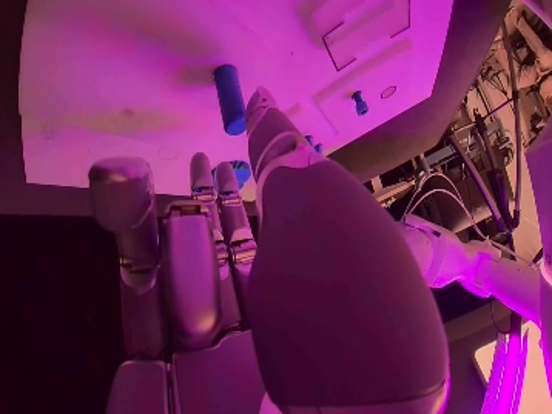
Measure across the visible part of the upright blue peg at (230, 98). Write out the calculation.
Real span: about 4.3 cm
Opposite edges: (223, 64), (238, 134)
Span in pixels = sqrt((238 - 223)^2 + (134 - 64)^2) = 72 px
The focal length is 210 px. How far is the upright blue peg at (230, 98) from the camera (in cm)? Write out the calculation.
Depth = focal length * real span / span in pixels = 210 * 4.3 / 72 = 12.5 cm
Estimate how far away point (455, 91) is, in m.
0.281
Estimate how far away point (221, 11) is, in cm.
9.7
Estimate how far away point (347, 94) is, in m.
0.204
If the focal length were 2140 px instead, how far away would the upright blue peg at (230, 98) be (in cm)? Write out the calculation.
Depth = focal length * real span / span in pixels = 2140 * 4.3 / 72 = 127.8 cm
